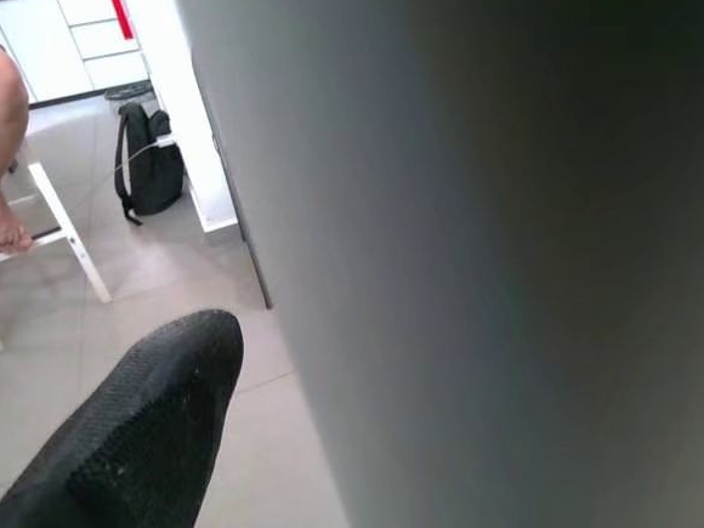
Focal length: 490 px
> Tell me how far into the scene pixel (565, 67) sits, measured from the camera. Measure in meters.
0.060 m
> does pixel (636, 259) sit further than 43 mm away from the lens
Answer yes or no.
yes
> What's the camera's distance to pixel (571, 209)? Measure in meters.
0.066 m
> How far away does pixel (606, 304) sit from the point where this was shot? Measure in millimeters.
67 mm
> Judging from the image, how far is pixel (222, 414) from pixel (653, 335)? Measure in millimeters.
68 mm
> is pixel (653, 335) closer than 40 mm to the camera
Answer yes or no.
no
